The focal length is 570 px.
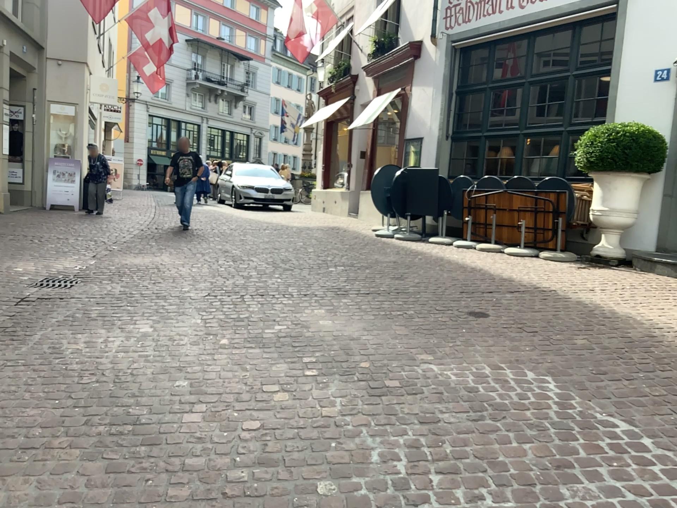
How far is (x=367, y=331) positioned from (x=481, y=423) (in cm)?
151

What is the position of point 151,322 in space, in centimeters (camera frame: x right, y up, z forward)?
(-136, -51, 423)

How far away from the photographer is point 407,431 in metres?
2.65

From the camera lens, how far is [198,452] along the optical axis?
2457mm

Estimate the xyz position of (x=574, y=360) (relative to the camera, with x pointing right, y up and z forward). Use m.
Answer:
(1.52, -0.67, 3.58)

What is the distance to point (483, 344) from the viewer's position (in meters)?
3.88

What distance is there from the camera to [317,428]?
2664 mm

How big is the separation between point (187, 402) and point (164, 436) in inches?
13.7

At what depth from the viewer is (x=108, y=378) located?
3.20 metres

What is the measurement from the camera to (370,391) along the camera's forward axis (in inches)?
121

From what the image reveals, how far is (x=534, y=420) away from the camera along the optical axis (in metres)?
2.76

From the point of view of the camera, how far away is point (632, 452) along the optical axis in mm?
2484

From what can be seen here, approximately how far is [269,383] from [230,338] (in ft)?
2.72

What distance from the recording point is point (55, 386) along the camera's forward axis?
3074 mm

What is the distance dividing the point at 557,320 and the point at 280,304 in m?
2.25

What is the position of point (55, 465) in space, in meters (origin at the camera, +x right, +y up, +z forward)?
(-1.14, -0.87, 2.34)

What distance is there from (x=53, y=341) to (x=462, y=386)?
2.66 m
